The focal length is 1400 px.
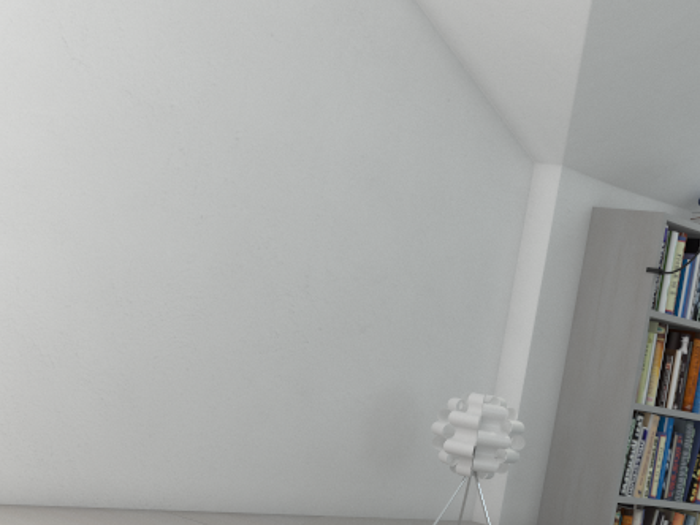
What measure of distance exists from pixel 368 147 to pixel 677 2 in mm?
1163

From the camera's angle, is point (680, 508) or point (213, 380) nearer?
point (213, 380)

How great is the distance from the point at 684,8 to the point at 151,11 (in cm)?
183

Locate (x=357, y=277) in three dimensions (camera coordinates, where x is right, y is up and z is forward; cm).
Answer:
(3, -5, 496)

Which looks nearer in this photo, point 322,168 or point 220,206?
point 220,206

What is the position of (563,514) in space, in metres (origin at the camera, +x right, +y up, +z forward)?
(0.87, -1.03, 5.66)

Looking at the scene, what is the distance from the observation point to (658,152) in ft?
18.8

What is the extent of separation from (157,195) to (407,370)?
1.38 metres

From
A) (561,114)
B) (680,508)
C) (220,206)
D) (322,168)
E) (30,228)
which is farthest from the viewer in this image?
(680,508)

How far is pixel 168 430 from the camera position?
4378 millimetres

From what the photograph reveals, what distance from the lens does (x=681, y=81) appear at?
5.25 meters

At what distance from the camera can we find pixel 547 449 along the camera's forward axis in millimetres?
5743

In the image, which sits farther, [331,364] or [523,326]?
[523,326]

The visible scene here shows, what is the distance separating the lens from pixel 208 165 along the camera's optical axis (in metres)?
4.40

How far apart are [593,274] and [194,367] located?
2.02 meters

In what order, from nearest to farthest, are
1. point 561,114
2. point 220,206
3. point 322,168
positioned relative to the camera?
point 220,206 → point 322,168 → point 561,114

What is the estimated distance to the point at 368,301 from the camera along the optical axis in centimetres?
502

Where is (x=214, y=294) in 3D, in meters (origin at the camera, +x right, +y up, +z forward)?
(-0.43, -0.10, 4.47)

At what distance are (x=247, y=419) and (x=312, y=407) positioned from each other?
309 mm

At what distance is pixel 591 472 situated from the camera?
5.60 meters

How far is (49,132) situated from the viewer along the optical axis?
3.96 meters

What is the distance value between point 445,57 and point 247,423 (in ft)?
5.16

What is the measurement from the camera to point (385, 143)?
197 inches
